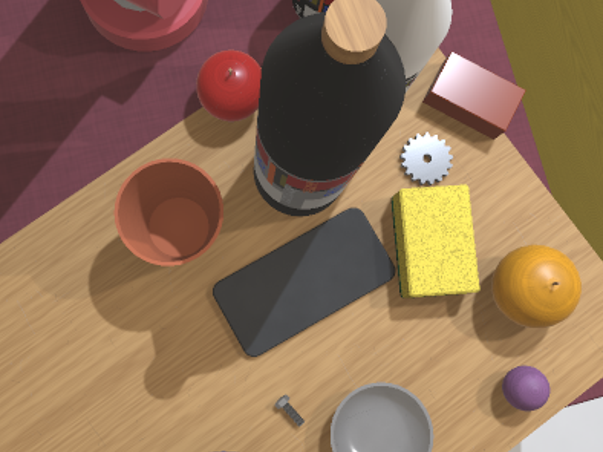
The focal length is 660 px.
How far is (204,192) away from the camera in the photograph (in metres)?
0.569

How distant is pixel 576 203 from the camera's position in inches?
43.88

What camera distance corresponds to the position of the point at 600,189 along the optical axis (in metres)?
1.038

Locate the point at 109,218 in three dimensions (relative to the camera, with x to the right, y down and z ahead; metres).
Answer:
(-0.179, -0.007, 0.608)

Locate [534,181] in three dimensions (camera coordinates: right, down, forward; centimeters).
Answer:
(22.3, -4.2, 65.1)

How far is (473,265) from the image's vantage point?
1.951 feet

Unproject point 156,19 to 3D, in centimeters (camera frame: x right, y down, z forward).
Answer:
(-13.3, -18.9, 60.5)

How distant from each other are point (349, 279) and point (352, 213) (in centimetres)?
6.2

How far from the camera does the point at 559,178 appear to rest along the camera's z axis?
1.147 m

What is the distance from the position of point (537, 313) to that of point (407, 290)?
0.109 metres

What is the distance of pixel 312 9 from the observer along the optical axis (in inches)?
24.37

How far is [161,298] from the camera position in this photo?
0.602 m

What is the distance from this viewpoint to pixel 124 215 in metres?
0.539

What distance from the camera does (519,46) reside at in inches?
46.02
